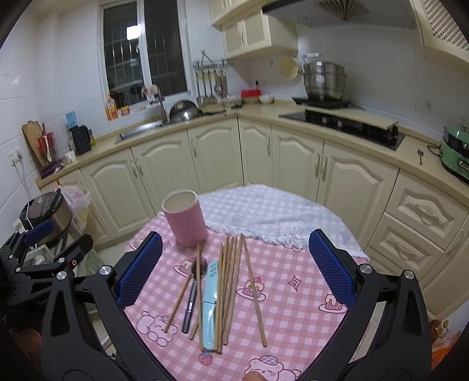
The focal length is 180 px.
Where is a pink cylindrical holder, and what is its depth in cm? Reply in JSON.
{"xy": [183, 217], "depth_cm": 34.7}
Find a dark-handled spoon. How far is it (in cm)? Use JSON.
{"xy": [192, 295], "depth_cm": 28.0}
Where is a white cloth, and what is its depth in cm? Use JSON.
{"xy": [263, 214], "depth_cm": 46.2}
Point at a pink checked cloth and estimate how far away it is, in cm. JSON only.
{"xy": [293, 316], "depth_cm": 22.7}
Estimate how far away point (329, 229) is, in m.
0.38
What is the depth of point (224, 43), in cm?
153.9
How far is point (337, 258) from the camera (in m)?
0.08
